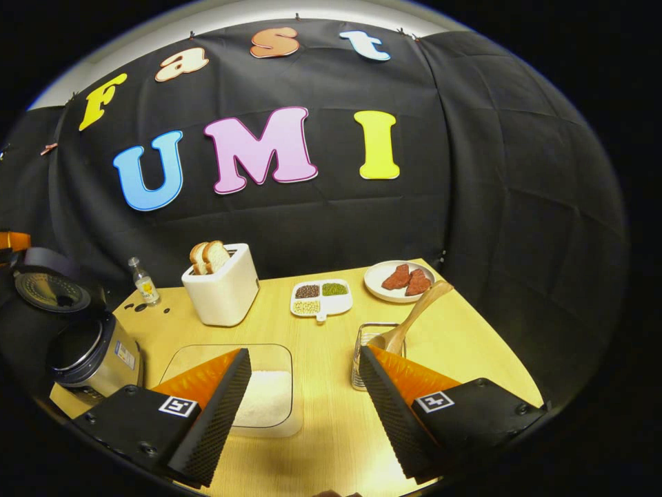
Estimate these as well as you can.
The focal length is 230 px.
[request] Work out how much farther point [376, 255] lies from the camera than point [265, 225] does. Measure in cm.
[reply] 13.5
[request] How far away from the viewer does point [213, 103] sit, in cm?
[reply] 51.9
[request] Guess how far point [422, 117] is from the lens. Measure in cm.
[reply] 70.8
[request] At what distance from the camera does point [147, 333] appear, in cm?
[reply] 41.0
[request] Say the depth of point [397, 335]. Measure in cm.
[reply] 28.2
